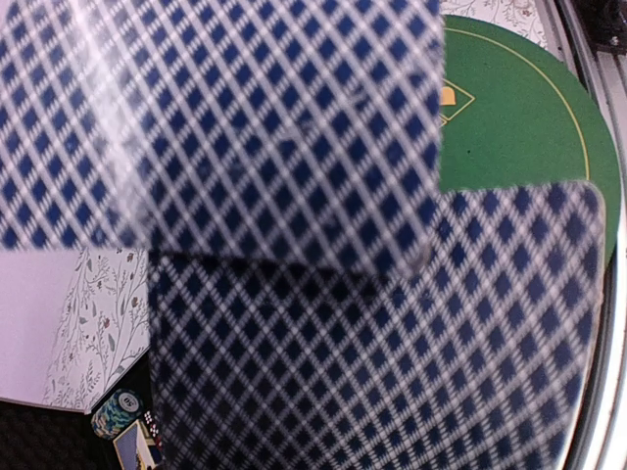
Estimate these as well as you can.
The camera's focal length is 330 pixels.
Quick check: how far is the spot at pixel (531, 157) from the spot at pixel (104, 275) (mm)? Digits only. 587
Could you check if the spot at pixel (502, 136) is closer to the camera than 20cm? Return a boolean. False
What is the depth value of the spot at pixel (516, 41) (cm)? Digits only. 30.6
